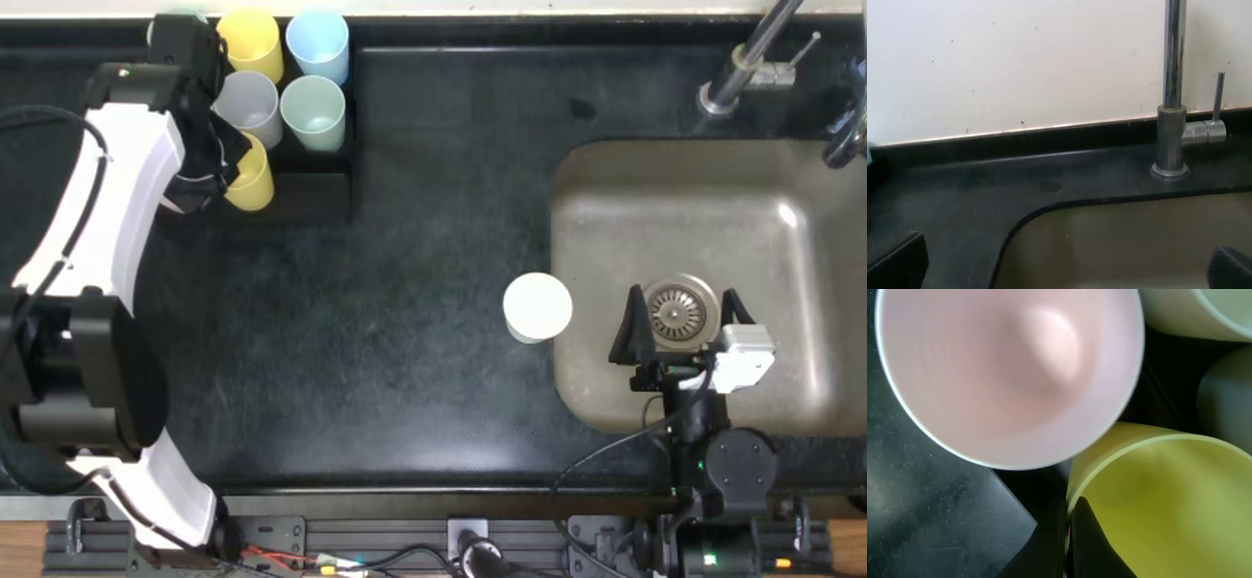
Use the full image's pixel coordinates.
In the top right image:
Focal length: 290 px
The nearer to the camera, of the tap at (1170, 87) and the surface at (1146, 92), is the tap at (1170, 87).
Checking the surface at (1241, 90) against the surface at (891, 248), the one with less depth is the surface at (891, 248).
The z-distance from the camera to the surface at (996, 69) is 457 millimeters.
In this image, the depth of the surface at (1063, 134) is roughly 474 millimeters.
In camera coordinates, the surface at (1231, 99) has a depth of 468 millimeters.
